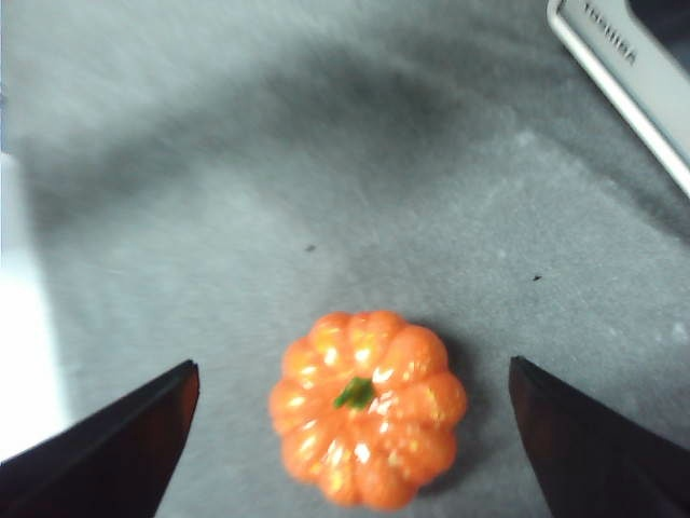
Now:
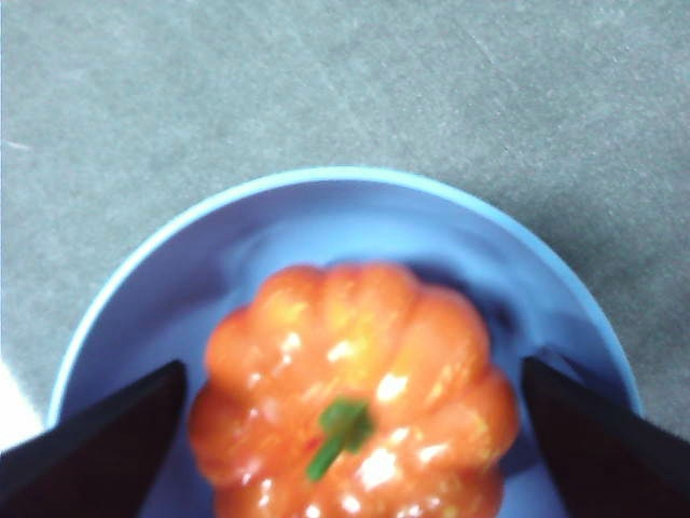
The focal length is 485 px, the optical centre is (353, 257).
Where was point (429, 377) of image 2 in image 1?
moved
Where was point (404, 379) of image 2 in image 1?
moved
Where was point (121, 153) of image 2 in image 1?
out of view
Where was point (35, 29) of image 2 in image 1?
[215, 422]
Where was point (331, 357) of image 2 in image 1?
moved
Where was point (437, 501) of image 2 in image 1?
moved
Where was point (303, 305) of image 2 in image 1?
moved
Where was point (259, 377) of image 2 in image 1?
moved
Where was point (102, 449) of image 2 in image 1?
on the gripper
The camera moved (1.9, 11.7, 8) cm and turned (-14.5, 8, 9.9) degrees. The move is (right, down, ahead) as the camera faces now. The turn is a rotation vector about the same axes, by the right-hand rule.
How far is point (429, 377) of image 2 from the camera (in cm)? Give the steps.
Same point in image 1: it moved, so can't triangulate
Depth ~ 10.6 cm
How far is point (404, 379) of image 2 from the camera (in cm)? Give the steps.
Same point in image 1: it moved, so can't triangulate
Depth ~ 10.6 cm
